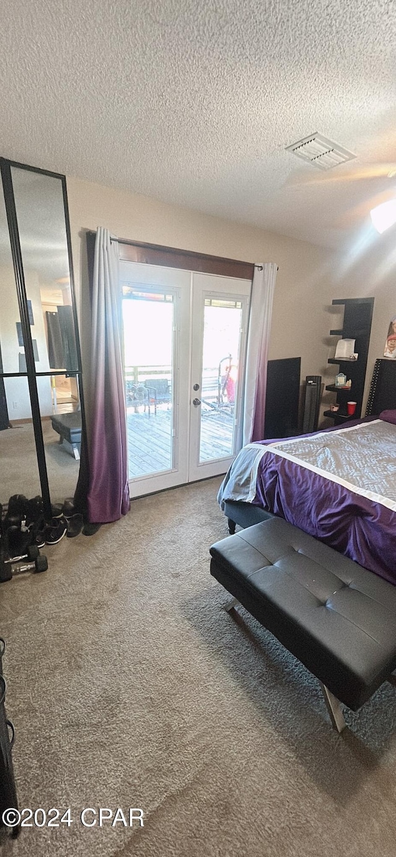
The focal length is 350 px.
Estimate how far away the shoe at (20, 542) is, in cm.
228.2
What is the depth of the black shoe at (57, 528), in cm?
250.2
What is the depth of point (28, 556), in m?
2.23
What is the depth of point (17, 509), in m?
2.40
